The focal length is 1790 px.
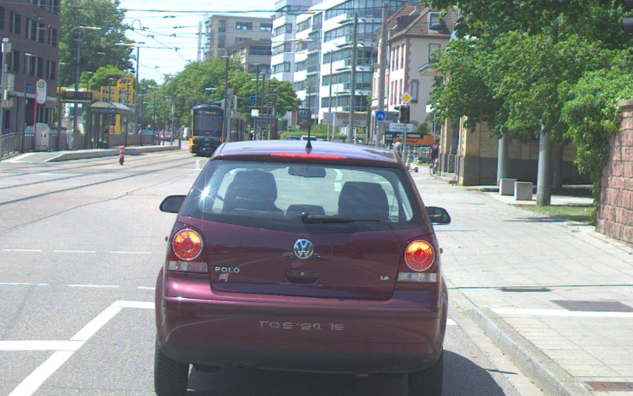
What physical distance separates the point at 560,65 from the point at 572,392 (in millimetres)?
34646

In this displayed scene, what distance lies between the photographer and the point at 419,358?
31.1 ft

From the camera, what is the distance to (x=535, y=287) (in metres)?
18.7

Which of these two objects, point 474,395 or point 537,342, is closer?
point 474,395

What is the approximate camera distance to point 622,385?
34.3ft

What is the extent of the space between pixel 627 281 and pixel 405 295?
1014cm

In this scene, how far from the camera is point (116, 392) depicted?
10.1 m

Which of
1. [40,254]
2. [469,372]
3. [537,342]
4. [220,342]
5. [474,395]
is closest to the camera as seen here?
[220,342]

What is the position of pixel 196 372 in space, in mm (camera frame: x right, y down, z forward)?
(-659, 949, 9814)

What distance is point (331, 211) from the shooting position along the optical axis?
32.3ft

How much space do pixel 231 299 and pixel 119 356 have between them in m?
2.40

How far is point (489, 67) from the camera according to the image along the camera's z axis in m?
55.9

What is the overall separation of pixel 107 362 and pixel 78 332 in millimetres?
1486

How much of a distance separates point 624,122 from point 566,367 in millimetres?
14794

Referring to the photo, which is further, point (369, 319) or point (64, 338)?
point (64, 338)

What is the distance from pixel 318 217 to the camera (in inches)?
390

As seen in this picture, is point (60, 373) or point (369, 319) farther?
point (60, 373)

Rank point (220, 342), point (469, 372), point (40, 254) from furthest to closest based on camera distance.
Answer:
point (40, 254) > point (469, 372) > point (220, 342)

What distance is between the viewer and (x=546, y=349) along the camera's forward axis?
12279 millimetres

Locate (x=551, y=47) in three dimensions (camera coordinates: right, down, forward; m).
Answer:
(5.73, -3.63, 43.27)

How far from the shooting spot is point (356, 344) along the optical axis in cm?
943

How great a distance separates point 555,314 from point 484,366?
296 cm

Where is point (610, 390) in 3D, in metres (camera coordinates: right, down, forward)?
(1.69, 1.10, 10.28)
